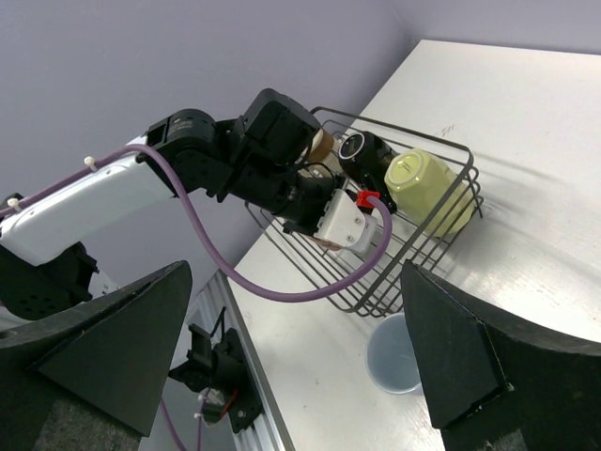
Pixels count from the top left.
Say the depth of the spot at pixel column 52, row 88.
(A) 131.5 cm (B) 61.9 cm (C) 90.2 cm (D) 42.5 cm
B
Work out whether the spot at pixel column 523, row 311 or the spot at pixel column 151, row 340 is the more distant one.
(A) the spot at pixel column 523, row 311 (B) the spot at pixel column 151, row 340
A
How far are the spot at pixel column 231, row 418 and the spot at pixel column 52, row 88 from each other?
(A) 90.5 cm (B) 64.1 cm
B
Does the camera see the spot at pixel column 291, row 283 at a greater distance than the spot at pixel column 464, row 120?
(A) No (B) Yes
B
What's the spatial distance between the spot at pixel column 427, row 126 and the spot at pixel column 151, row 340?
(A) 31.7 cm (B) 64.7 cm (C) 15.5 cm (D) 7.6 cm
B
